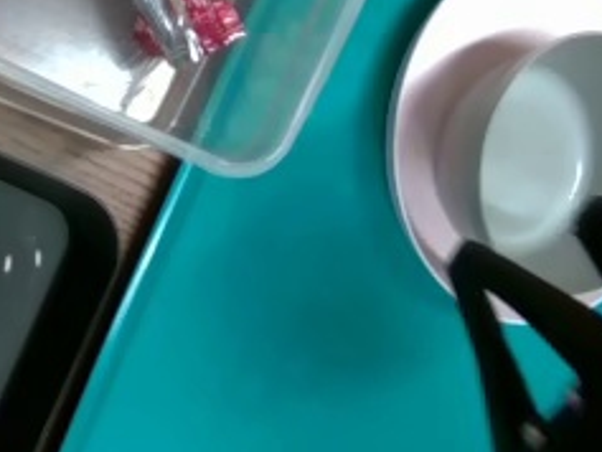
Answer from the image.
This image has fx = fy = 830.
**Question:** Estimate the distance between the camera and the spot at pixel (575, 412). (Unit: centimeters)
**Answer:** around 24.0 centimetres

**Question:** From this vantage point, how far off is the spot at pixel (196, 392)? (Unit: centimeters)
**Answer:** around 37.1 centimetres

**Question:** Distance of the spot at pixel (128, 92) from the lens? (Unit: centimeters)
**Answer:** around 33.5 centimetres

